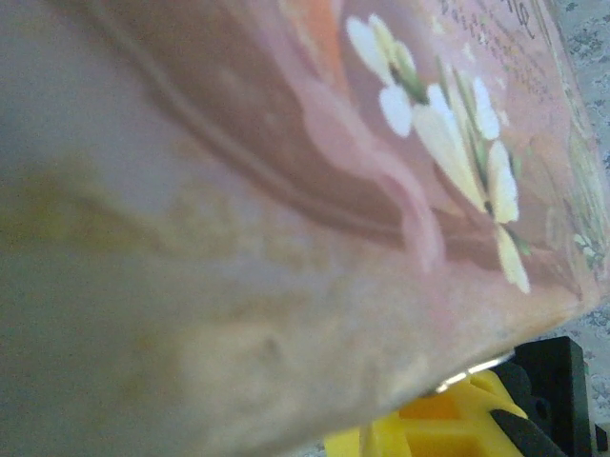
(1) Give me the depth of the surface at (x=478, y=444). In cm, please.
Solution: 5.3 cm
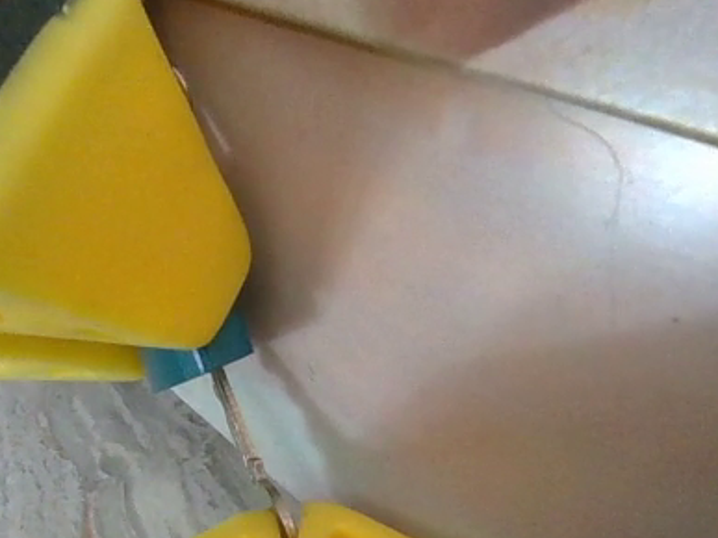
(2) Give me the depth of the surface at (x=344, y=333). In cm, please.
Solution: 9.1 cm
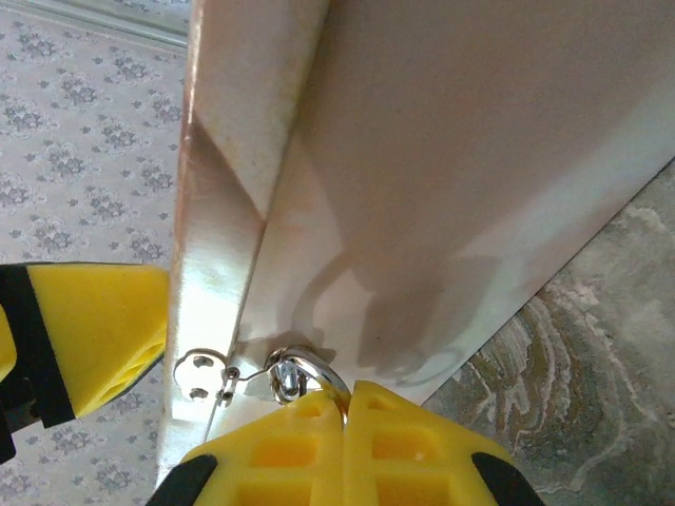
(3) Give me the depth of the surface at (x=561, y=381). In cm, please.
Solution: 9.2 cm
